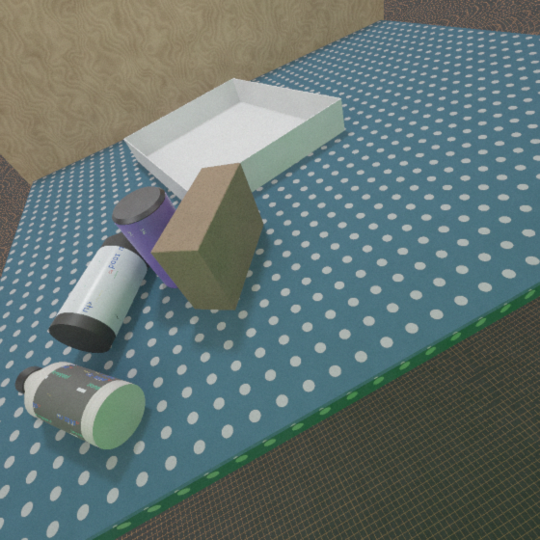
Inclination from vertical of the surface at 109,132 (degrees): 0°
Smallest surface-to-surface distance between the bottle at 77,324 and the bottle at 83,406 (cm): 3 cm
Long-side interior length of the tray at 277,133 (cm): 37 cm
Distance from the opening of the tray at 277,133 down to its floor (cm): 5 cm
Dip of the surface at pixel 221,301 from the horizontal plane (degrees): 90°
